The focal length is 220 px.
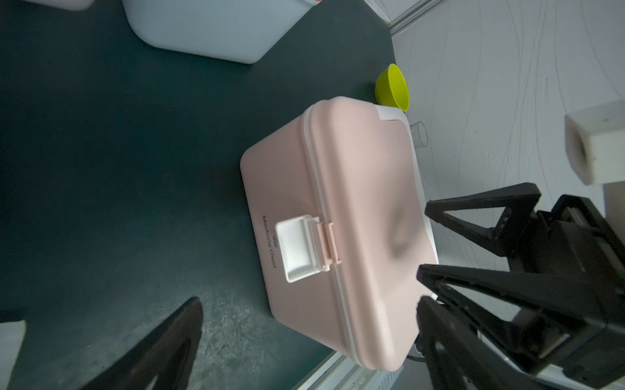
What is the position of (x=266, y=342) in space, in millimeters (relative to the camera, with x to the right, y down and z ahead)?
(-50, 168, 257)

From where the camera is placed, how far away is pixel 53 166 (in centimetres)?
16.1

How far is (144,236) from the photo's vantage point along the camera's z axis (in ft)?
0.631

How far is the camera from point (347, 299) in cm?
17.3

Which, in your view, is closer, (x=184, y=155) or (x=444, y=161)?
(x=184, y=155)

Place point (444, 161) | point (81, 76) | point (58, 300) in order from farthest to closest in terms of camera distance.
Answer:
point (444, 161)
point (81, 76)
point (58, 300)

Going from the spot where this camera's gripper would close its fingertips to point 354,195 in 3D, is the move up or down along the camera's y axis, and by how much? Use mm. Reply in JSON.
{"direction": "up", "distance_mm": 46}

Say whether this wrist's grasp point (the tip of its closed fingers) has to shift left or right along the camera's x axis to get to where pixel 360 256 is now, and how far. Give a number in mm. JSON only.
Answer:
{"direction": "right", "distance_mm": 39}

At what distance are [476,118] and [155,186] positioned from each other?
2.452 feet

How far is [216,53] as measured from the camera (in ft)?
0.842

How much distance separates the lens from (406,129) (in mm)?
253

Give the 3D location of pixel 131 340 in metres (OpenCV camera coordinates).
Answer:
(-0.144, 0.114, 0.177)

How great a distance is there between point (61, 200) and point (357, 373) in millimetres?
428

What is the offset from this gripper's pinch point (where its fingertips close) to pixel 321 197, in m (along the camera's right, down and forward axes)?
(0.010, -0.045, 0.081)

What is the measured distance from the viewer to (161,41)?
0.214 meters

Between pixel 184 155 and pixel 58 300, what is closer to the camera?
pixel 58 300

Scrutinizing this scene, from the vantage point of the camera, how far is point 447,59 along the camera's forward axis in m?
0.641

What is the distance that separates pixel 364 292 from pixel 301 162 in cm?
10.9

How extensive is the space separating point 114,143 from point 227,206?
0.111 metres

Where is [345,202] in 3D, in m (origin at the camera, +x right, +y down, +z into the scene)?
(0.028, 0.009, 0.168)

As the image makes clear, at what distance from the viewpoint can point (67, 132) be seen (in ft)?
0.554

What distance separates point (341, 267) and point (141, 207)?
7.12 inches

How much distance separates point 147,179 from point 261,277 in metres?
0.155

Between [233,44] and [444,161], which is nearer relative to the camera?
[233,44]

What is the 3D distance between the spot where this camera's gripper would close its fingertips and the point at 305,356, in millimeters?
254

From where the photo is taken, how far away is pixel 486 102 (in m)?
0.584

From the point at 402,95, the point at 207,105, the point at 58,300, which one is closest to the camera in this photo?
the point at 58,300
